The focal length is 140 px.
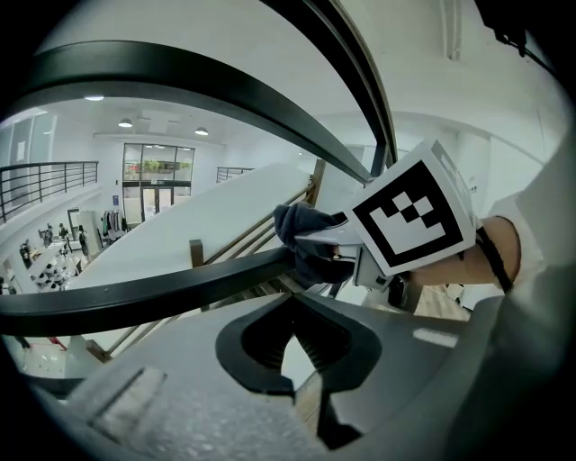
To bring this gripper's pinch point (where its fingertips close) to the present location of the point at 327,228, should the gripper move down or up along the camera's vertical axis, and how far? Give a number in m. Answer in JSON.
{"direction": "up", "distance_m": 0.052}

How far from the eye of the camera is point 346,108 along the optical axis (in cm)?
171.0

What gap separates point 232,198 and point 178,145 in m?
6.518

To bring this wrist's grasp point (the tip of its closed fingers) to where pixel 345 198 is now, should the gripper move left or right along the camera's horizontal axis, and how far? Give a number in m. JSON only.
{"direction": "right", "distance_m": 1.658}

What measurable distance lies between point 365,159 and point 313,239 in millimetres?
4195

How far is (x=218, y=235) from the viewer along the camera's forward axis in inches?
61.10

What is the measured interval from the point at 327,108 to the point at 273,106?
279.7 centimetres

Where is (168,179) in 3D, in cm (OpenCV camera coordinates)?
(-581.6, -228.7, 505.4)

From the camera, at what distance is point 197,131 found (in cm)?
383.0

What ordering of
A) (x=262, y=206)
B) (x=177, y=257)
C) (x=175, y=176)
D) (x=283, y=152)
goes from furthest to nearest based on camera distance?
(x=175, y=176) > (x=283, y=152) > (x=262, y=206) > (x=177, y=257)

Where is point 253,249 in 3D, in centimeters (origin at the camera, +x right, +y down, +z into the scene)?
(-54.3, 33.8, 196.4)

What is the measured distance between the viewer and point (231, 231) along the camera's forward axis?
5.456 ft

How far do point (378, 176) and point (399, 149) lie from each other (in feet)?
12.200

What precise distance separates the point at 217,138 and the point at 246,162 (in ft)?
8.786

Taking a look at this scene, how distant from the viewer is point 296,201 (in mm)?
2297

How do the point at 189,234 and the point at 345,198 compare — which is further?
the point at 345,198

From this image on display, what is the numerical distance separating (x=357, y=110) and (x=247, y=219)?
93.07 inches

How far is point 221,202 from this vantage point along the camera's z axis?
1463 millimetres

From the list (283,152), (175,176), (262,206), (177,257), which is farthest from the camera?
(175,176)

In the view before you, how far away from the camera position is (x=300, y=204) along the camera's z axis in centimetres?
19.1

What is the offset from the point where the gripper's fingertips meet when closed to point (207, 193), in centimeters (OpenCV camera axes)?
(-90.1, -42.3, 121.1)

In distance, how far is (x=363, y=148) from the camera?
10.659ft

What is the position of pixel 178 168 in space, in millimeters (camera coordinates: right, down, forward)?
(-5391, -2833, 5209)

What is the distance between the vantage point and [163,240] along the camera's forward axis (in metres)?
1.115

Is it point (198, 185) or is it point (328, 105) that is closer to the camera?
point (328, 105)

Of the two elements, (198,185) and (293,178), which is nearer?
(293,178)

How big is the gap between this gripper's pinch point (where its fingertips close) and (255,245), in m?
1.944
